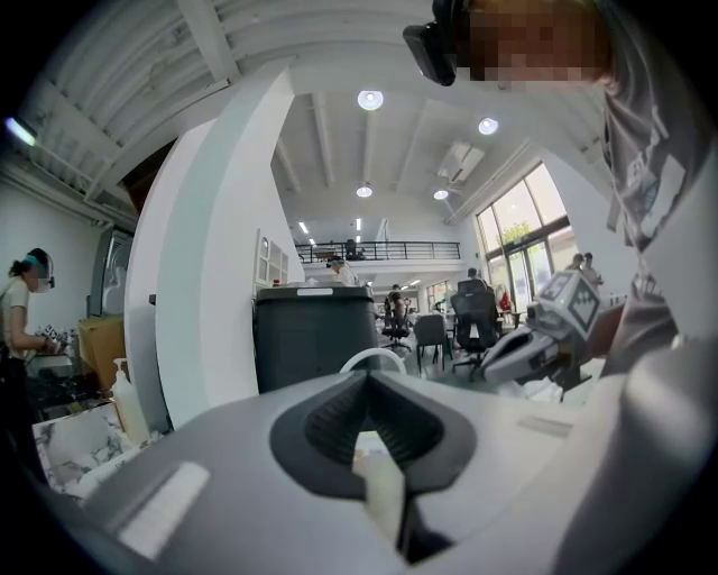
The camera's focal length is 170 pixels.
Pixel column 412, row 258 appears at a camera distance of 6.35 metres.
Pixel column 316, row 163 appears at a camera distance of 4.89 metres.
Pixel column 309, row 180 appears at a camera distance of 5.57 metres.
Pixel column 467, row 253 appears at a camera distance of 6.24 metres.
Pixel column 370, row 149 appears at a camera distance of 4.31 metres.
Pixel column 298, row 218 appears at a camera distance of 5.85 metres.
